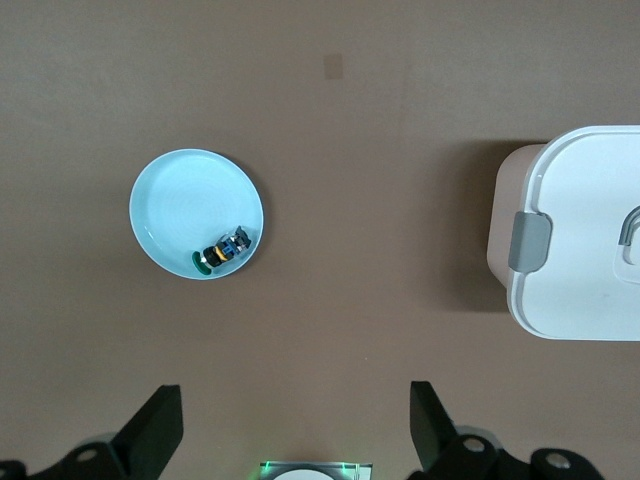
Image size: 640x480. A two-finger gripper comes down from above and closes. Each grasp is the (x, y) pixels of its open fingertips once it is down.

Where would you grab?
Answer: [[213, 234], [242, 272]]

